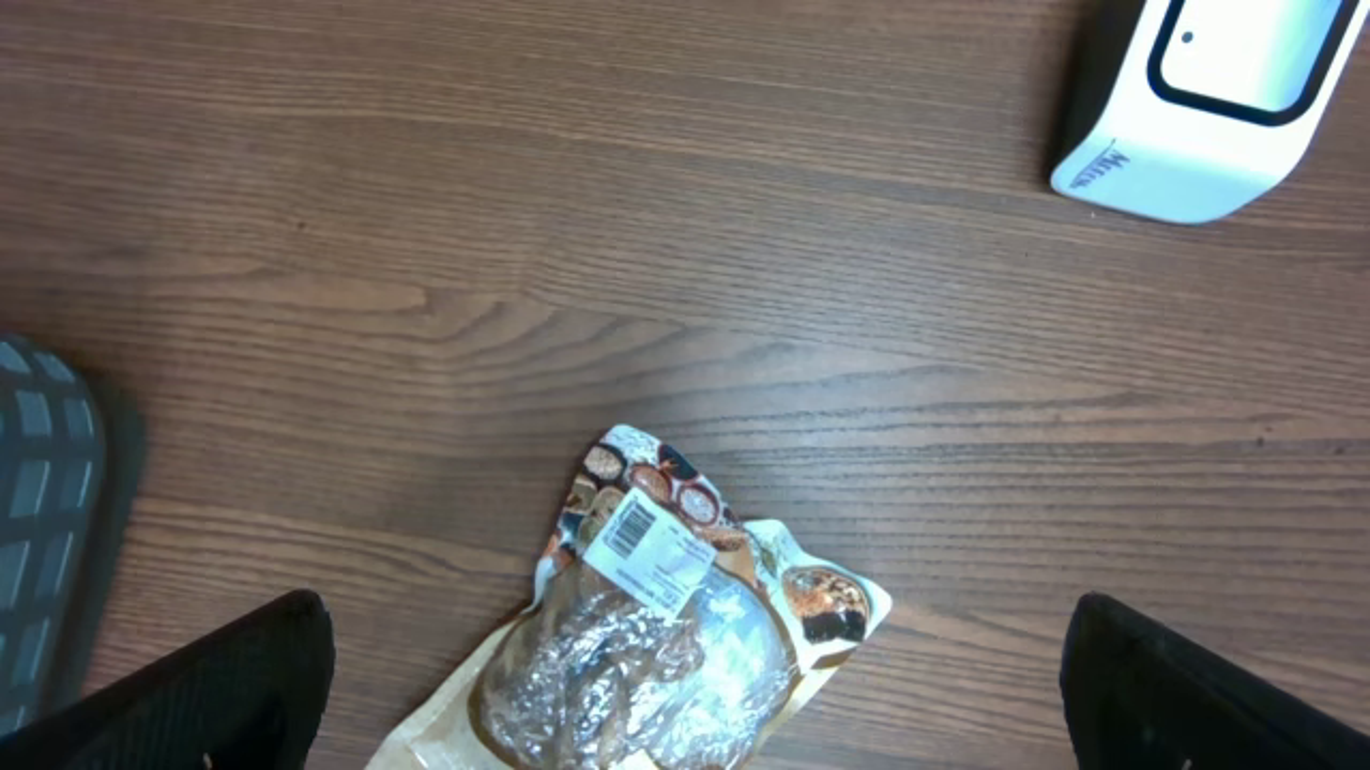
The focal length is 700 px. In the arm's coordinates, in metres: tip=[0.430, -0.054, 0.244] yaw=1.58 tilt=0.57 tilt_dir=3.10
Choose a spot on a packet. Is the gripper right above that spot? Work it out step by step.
Packet: at (688, 629)
Where the gripper would land: (670, 516)
Offset right in the image ≈ 0.010 m
Offset up in the image ≈ -0.049 m
Image right, in the arm's axes = (cos(yaw), sin(yaw)) = (cos(1.58), sin(1.58)) = (-0.009, 1.000)
Image up, in the arm's axes = (-sin(yaw), cos(yaw)) = (-1.000, -0.009)
Move = offset right * image right + offset up * image up = 0.010 * (-0.009, 1.000) + (-0.049) * (-1.000, -0.009) = (0.049, 0.010) m
Goal = tip + move = (0.430, -0.054) + (0.049, 0.010) = (0.479, -0.044) m
Distance to move = sqrt(0.049^2 + 0.010^2) = 0.050 m
Lined up (within 0.02 m)? 0.050 >= 0.02, so no
